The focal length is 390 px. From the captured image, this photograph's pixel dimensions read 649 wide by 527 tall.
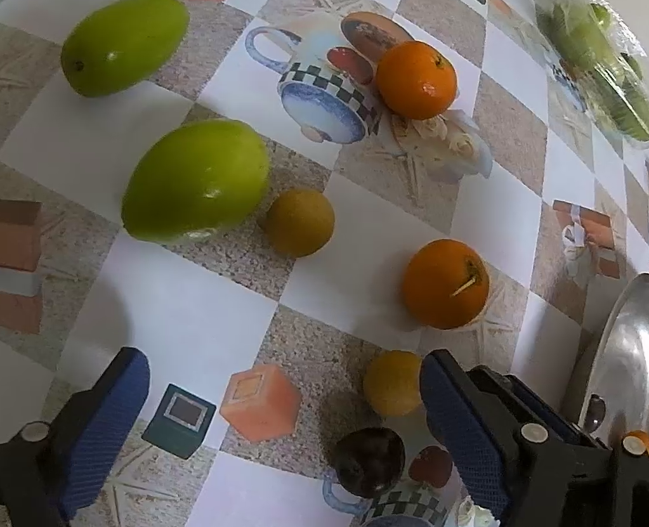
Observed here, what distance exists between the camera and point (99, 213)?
4.96 inches

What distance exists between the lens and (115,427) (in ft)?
0.269

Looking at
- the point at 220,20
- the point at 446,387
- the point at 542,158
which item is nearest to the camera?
the point at 446,387

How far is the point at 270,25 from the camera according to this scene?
16.5 centimetres

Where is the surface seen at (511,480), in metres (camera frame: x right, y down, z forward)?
(0.040, 0.046, 0.066)

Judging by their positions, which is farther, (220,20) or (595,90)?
(595,90)

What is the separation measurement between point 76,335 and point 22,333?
2.2 centimetres

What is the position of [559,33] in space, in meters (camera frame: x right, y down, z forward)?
(0.225, -0.204, 0.266)

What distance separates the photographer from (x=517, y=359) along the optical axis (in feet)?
0.625

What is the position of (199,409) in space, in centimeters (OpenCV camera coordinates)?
(-4.4, 5.3, 12.9)

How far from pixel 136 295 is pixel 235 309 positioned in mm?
37

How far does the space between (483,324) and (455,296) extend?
56mm

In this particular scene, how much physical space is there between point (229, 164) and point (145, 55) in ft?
0.194

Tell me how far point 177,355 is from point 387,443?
8.3 cm

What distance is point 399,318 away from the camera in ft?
0.543

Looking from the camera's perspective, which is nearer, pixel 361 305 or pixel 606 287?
pixel 361 305

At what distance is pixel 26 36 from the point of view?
0.118 m

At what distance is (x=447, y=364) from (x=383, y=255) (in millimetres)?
69

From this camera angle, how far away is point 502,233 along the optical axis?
0.648ft

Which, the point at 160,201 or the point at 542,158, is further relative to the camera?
the point at 542,158

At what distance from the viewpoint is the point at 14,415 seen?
10.1 centimetres

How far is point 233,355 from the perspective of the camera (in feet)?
0.450

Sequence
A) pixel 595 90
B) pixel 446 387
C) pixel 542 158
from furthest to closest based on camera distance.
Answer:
pixel 595 90 → pixel 542 158 → pixel 446 387
